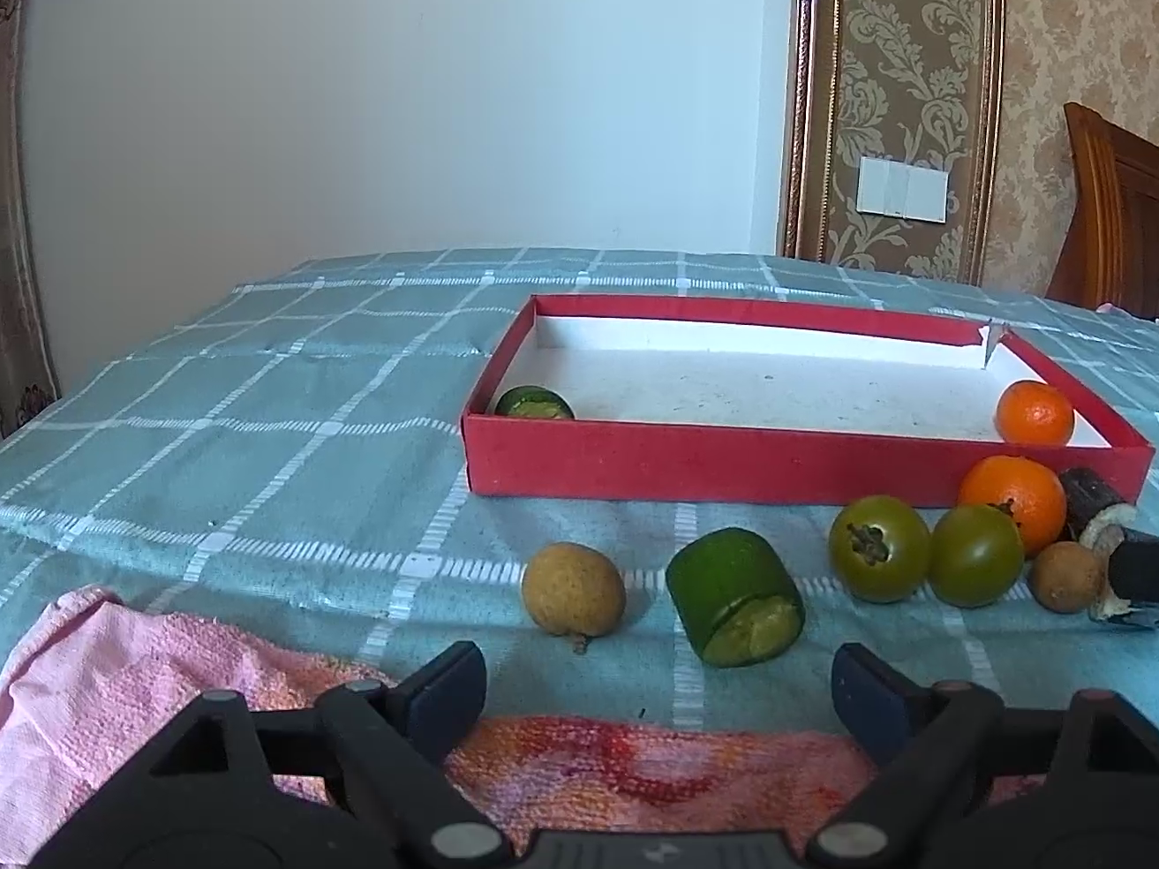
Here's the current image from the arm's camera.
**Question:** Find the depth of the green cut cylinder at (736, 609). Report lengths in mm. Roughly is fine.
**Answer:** 163

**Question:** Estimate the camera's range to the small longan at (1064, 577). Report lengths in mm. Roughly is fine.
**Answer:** 193

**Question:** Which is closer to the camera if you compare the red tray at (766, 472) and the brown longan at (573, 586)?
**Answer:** brown longan

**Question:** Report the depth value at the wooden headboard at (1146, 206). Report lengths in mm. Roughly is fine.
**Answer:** 970

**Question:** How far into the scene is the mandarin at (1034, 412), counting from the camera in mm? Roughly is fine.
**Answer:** 294

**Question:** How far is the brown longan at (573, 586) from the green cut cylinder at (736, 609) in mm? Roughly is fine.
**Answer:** 45

